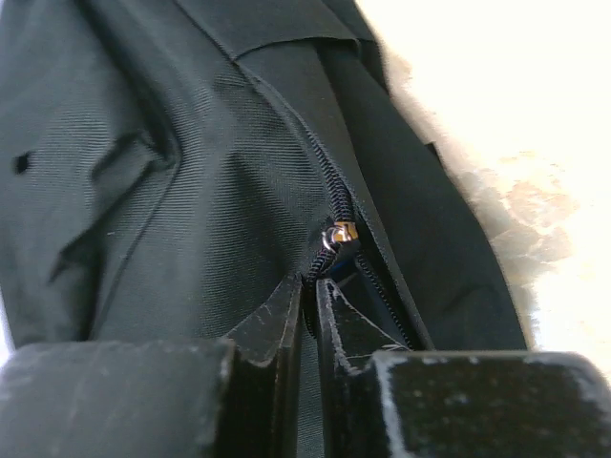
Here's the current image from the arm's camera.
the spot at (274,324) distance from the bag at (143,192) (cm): 10.8
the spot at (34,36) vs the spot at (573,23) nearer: spot at (573,23)
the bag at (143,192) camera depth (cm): 16.7
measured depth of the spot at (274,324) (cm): 9.1
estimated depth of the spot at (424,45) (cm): 19.4
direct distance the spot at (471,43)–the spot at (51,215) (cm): 22.1
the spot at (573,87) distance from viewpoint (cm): 16.0
